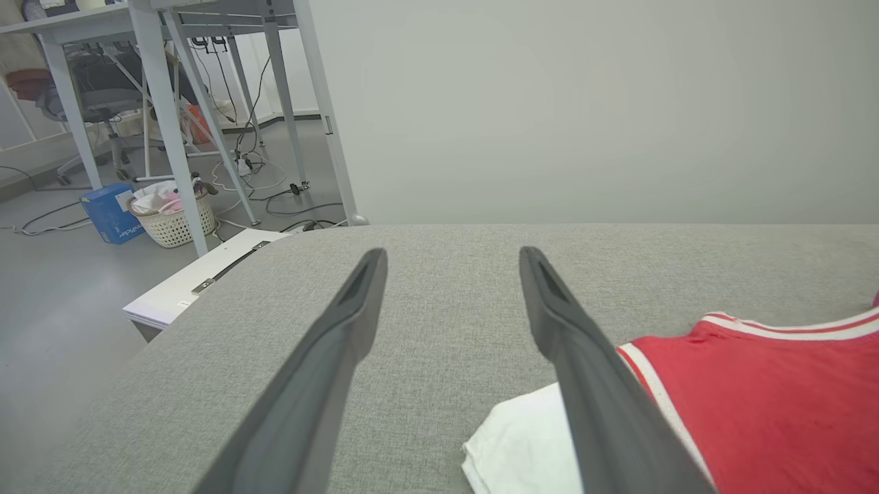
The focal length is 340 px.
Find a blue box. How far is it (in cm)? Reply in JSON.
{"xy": [105, 201], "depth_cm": 118.1}
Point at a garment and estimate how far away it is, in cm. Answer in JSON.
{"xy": [764, 390], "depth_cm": 18.4}
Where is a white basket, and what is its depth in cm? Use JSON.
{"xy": [166, 227], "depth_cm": 113.4}
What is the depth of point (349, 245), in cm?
40.6
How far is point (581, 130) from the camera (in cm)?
54.7
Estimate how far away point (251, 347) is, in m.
0.275
